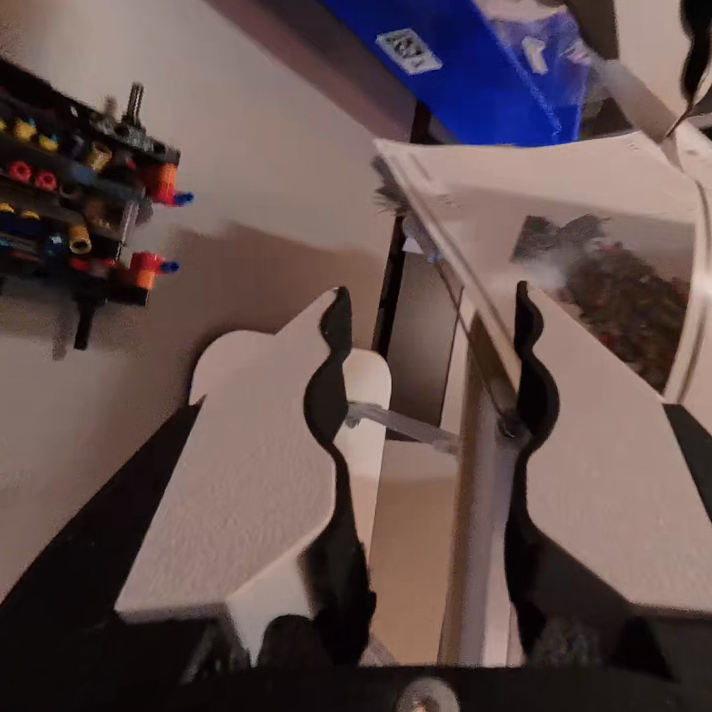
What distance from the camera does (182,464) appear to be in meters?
0.09

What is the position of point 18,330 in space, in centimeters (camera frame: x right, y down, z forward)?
(-13.4, -1.1, 24.4)

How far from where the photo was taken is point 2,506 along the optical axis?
0.25 m

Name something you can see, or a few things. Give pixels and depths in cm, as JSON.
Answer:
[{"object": "bench", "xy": [4, 395], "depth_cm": 24.4}]

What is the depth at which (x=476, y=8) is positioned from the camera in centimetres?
28.9

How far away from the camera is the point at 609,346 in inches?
6.51

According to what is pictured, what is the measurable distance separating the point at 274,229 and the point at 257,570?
285 millimetres

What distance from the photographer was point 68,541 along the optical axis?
0.249 ft

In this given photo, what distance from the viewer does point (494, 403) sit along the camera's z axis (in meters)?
0.20

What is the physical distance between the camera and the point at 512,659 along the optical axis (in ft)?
0.68

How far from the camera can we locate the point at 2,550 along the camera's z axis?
249mm

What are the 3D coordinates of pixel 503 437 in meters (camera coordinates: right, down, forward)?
(0.059, 0.031, 0.197)

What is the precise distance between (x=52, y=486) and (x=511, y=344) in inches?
8.28
